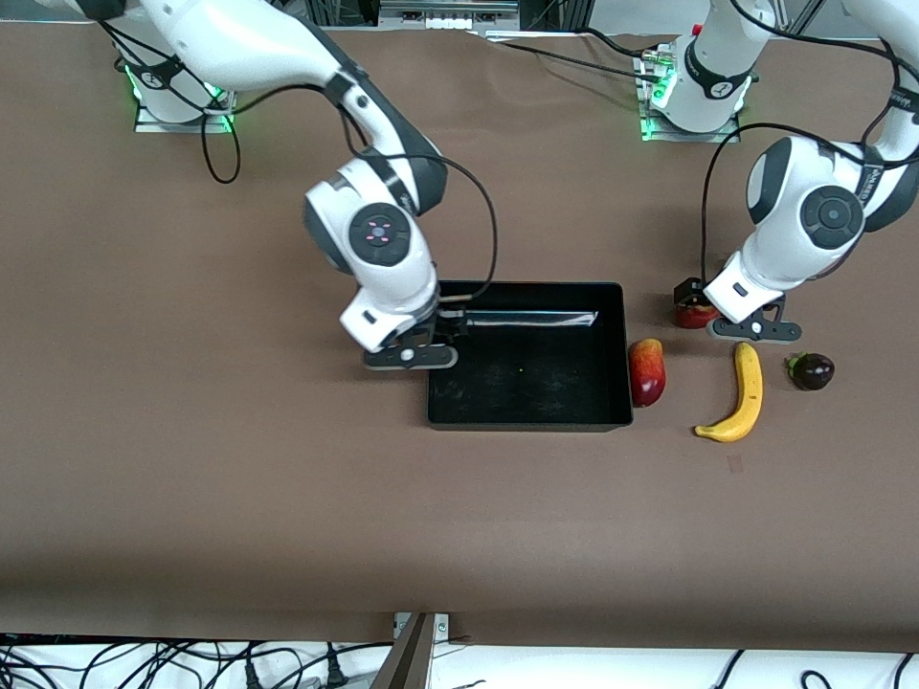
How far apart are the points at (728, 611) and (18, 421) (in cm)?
120.7
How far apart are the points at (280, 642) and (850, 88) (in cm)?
151.4
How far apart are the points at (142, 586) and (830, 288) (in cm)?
129.0
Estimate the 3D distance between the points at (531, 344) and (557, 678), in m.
0.533
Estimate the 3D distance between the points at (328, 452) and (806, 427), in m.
0.812
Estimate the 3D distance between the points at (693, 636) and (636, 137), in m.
0.914
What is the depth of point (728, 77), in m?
1.127
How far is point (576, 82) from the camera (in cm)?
129.0
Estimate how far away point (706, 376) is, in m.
1.092
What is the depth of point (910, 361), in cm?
110.5
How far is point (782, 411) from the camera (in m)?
1.072
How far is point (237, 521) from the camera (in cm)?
101.4
